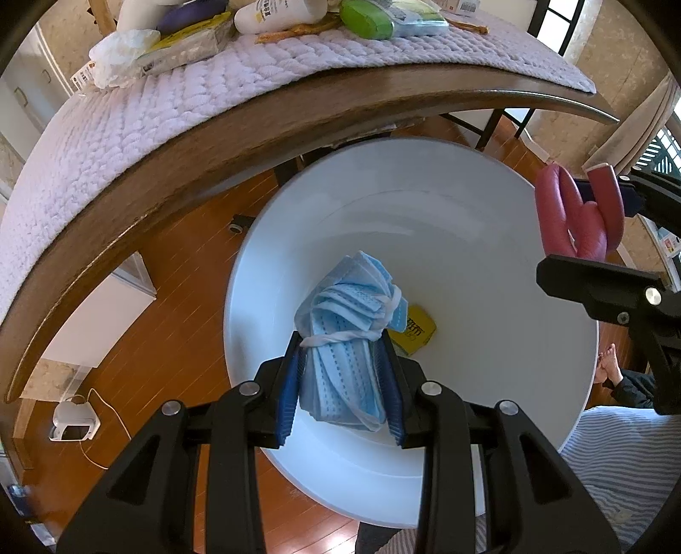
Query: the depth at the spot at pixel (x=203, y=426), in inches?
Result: 2.4 in
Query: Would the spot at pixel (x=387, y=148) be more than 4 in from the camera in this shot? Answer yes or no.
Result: yes
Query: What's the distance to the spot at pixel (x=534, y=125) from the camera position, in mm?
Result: 1111 mm
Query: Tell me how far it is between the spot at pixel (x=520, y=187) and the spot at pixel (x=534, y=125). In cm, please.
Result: 175.4 cm
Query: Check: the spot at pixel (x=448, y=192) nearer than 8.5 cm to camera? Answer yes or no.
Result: no
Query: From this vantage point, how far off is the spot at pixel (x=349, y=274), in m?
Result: 0.113 m
